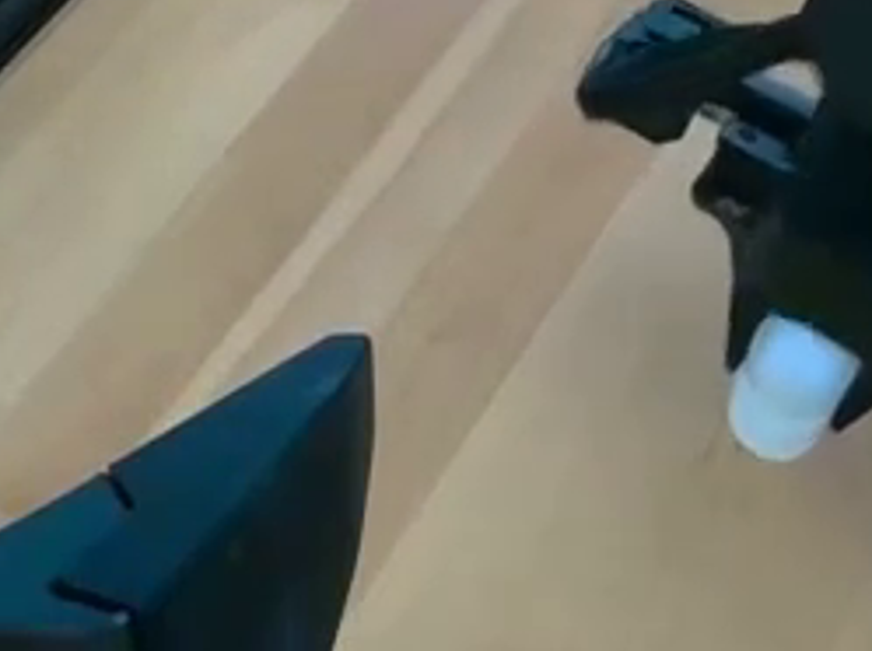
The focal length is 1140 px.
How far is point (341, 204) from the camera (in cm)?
43.9
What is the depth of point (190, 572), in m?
0.067
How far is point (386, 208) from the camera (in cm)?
43.9
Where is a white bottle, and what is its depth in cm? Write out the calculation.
Location: (793, 376)
Edge pixels: (740, 368), (833, 417)
Span in the image = sqrt((833 - 740)^2 + (417 - 368)^2) = 105 px
True span ≈ 3.2 cm
Distance = focal length * true span / span in the image = 1140 * 3.2 / 105 = 34.7 cm
